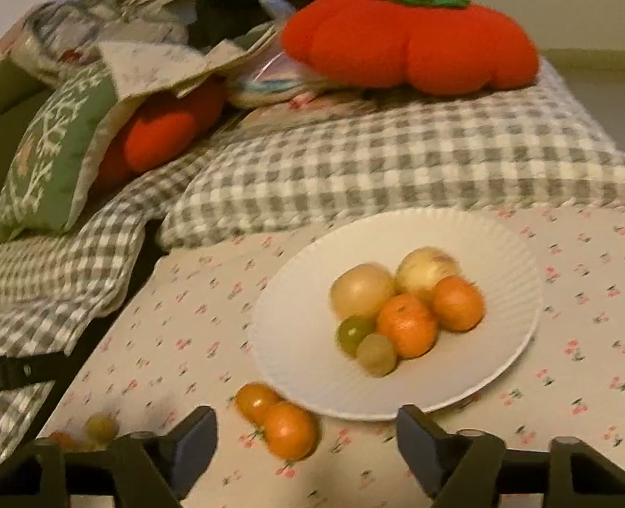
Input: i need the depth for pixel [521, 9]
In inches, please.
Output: I'd say 68.8 in.
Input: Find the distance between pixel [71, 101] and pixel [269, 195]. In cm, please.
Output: It comes to 37.7 cm.
